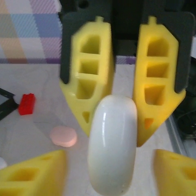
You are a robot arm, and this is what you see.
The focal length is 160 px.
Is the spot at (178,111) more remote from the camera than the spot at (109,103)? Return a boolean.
True
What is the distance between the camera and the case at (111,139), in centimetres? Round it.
Approx. 6 centimeters
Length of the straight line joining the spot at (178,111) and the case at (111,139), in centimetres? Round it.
Approx. 38 centimeters
